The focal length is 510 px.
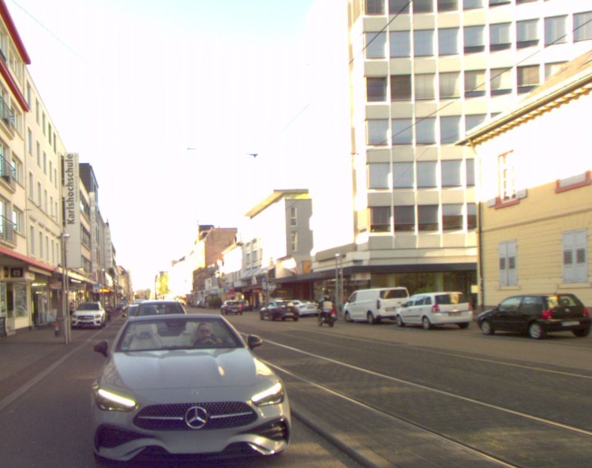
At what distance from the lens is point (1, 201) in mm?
22197

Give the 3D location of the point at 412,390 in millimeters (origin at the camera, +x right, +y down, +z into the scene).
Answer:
(1800, 2629, 8986)

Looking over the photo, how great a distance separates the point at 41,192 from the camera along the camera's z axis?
31668 millimetres

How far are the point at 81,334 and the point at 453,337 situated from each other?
1647 cm

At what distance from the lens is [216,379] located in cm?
461

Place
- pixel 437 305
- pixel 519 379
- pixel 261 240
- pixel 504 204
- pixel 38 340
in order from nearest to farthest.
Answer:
pixel 519 379
pixel 38 340
pixel 437 305
pixel 504 204
pixel 261 240

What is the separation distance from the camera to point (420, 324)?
24.8m

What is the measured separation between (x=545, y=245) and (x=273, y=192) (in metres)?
43.6

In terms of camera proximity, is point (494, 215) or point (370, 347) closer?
point (370, 347)

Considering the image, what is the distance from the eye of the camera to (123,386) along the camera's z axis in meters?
4.38

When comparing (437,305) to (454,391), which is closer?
(454,391)

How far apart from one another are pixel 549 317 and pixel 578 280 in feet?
17.5

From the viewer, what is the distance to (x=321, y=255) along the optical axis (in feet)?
161

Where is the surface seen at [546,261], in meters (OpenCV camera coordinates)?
(9.63, 1.35, 24.44)

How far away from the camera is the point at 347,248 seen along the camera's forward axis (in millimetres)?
43528

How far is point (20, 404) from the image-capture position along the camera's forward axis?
739 centimetres

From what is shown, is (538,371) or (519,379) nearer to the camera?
(519,379)

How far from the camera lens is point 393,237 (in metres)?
41.0

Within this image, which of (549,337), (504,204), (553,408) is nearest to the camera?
(553,408)

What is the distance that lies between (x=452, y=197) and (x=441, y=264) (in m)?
5.38

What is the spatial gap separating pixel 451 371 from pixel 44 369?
9.23 m

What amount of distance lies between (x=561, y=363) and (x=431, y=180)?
29844mm

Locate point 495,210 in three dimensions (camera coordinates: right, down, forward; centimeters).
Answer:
(865, -87, 2761)
